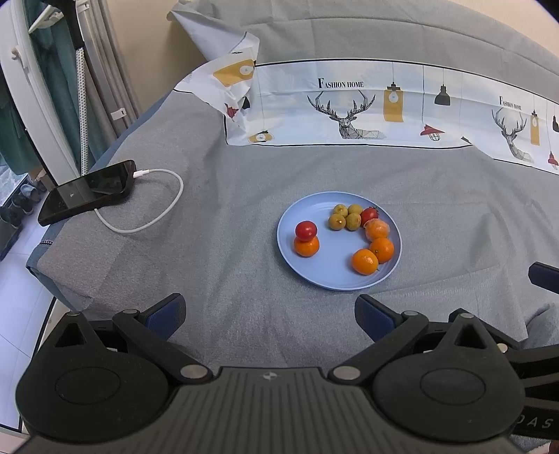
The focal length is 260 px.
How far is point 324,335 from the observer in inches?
12.18

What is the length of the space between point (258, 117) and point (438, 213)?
528 millimetres

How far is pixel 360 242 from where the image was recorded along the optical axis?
0.40 meters

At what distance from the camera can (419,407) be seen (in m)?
0.04

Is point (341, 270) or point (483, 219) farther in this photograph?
point (483, 219)

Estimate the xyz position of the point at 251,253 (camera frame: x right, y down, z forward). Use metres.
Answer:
(-0.033, 0.031, 0.402)

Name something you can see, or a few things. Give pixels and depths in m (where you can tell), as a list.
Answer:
- light blue plate (335, 276): 0.362 m
- white charging cable (139, 229)
- black phone (87, 191): 0.276 m
- deer-print sheet (349, 104): 0.641 m
- red tomato (306, 230): 0.356 m

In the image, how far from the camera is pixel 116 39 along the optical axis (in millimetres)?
646

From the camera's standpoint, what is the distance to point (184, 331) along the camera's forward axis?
0.935 ft

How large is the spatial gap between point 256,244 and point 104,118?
0.71 m

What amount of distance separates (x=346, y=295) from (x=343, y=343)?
6.7 centimetres

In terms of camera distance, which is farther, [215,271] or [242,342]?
[215,271]

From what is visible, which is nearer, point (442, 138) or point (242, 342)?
point (242, 342)

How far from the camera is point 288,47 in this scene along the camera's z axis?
0.55m

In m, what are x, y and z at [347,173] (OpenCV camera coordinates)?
(0.156, -0.125, 0.518)

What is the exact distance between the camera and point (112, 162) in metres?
0.32

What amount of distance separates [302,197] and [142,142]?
0.932ft

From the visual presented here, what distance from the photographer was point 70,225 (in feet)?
0.81
